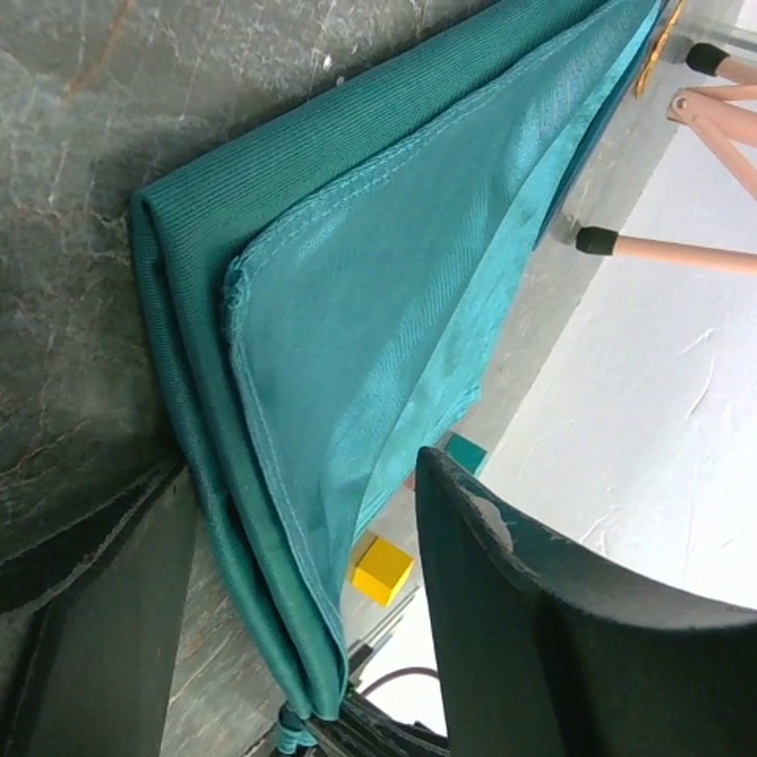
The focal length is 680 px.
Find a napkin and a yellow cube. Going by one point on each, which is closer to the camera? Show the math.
Napkin: pixel (372, 286), depth: about 16.3 cm
Yellow cube: pixel (382, 568), depth: about 39.8 cm
Depths: 16.3 < 39.8
Answer: napkin
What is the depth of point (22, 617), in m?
0.065
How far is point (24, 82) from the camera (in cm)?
7.4
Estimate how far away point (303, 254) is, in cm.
12.6
